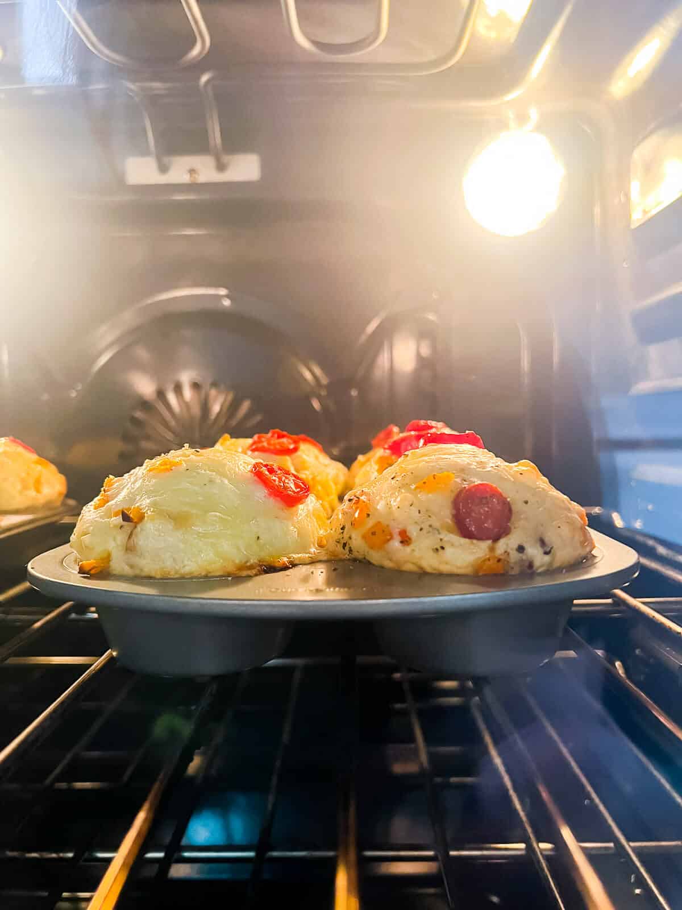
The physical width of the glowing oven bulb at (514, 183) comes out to 5.4 centimeters.
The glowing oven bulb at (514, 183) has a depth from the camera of 51.5 centimeters.
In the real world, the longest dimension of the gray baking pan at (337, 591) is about 23.7 centimeters.
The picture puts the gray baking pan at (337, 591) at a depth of 33.7 centimeters.
